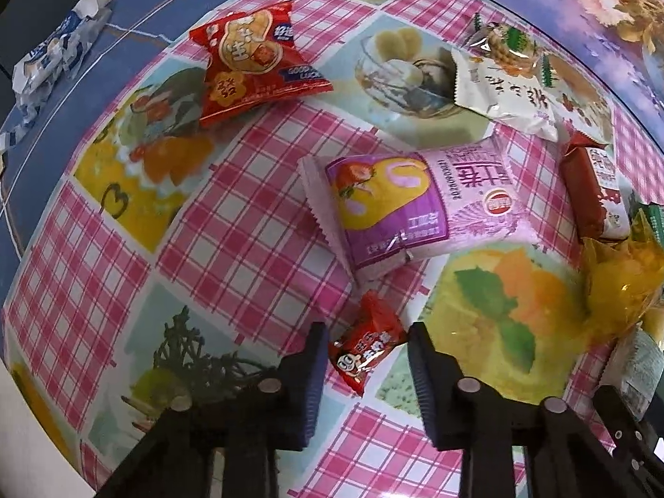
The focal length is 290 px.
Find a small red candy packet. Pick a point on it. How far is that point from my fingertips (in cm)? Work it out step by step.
Where the fingertips would meet: pixel (364, 331), depth ~ 13.1 cm
Small red candy packet: pixel (366, 344), depth ~ 11.3 cm
Forward = object depth - fingertip depth = 11.3 - 13.1 = -1.8 cm
Right of the fingertips ~ 0.1 cm
Down from the fingertips ~ 0.1 cm
Distance = sqrt(forward**2 + right**2 + down**2) = sqrt((-1.8)**2 + 0.1**2 + 0.1**2) = 1.8 cm
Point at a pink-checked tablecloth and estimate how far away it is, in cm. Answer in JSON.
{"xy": [252, 233], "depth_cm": 13.3}
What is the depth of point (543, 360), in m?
0.138
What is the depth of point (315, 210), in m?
0.117
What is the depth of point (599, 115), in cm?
19.3
